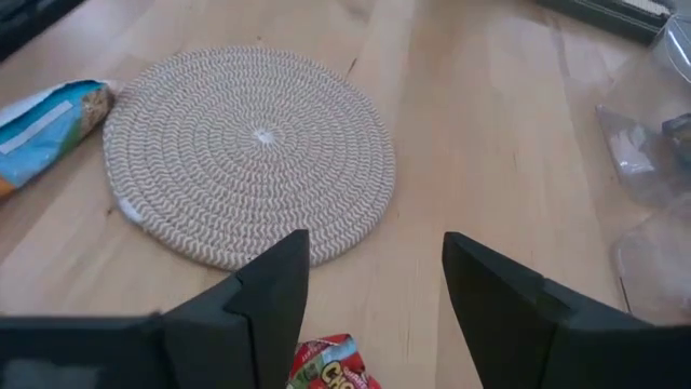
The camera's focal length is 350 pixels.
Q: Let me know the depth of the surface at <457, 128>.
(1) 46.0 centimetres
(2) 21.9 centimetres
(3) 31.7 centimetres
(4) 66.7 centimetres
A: (3)
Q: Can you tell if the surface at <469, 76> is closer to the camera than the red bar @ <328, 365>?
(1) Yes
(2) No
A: (2)
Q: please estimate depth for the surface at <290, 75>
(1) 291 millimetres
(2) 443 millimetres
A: (1)
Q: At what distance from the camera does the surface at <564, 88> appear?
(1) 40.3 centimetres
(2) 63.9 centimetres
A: (1)
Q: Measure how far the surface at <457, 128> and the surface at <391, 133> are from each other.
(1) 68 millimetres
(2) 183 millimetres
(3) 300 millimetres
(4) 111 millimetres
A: (1)
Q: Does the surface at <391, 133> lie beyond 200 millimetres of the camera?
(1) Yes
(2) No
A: (1)
